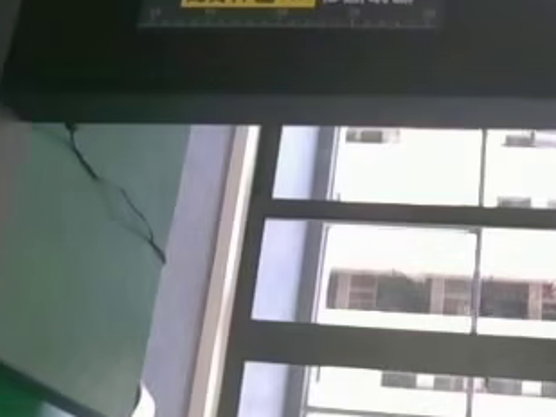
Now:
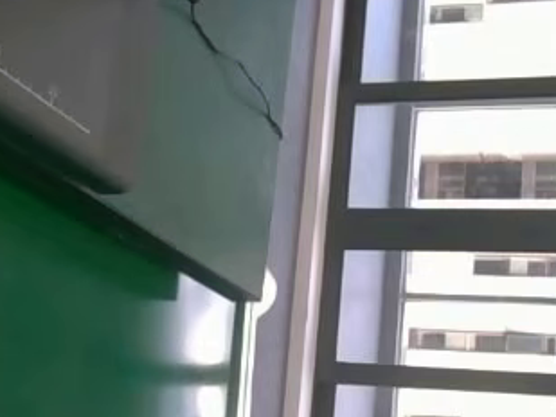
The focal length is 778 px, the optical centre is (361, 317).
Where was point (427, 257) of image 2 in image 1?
[331, 370]
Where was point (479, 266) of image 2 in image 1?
[386, 378]
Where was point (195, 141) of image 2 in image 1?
[65, 266]
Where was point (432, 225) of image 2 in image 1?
[334, 341]
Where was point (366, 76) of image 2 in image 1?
[278, 190]
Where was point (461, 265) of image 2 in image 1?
[368, 376]
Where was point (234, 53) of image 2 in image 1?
[118, 179]
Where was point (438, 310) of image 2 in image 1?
out of view
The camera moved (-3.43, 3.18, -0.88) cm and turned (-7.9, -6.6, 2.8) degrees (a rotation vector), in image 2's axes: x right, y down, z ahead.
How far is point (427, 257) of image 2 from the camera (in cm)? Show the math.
Match in image 1: (331, 370)
Lens distortion: small
Corrected for the turn = (331, 370) rotated by (7.9, 6.6, -2.8) degrees = (421, 262)
Shift in x = 421 - 427 = -6 px, too small to triangulate
Depth ≈ 317.3 cm
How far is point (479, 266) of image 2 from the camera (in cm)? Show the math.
Match in image 1: (386, 378)
Lens distortion: small
Corrected for the turn = (386, 378) rotated by (7.9, 6.6, -2.8) degrees = (477, 267)
Shift in x = 477 - 479 = -2 px, too small to triangulate
Depth ≈ 309.0 cm
